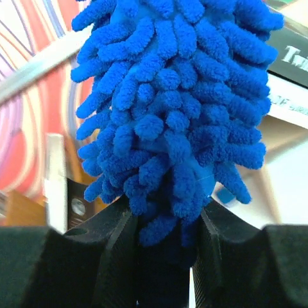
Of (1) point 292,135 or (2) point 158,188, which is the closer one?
(2) point 158,188

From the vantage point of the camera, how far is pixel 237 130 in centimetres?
9.9

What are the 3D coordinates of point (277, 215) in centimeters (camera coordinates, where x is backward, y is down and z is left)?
(-52.8, 13.3, -26.7)

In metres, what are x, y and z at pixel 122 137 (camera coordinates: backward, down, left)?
(-0.098, -0.006, 0.012)

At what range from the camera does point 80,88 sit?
2.015 ft

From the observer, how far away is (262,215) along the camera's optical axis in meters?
0.550

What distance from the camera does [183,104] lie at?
9.5 centimetres

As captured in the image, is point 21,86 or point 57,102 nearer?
point 21,86

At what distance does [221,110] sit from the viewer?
0.094m

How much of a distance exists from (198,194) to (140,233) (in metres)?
0.029

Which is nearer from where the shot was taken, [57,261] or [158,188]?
[57,261]

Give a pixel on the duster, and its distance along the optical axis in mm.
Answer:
[169,109], 95 mm

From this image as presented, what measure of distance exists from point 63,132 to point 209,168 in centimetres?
61.0

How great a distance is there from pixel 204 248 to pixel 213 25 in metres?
0.080

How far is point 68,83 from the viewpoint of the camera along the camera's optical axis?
1.965 ft

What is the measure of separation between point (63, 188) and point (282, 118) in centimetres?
35.3

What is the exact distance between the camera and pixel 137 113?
100 mm

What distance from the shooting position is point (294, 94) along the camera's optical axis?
25.4cm
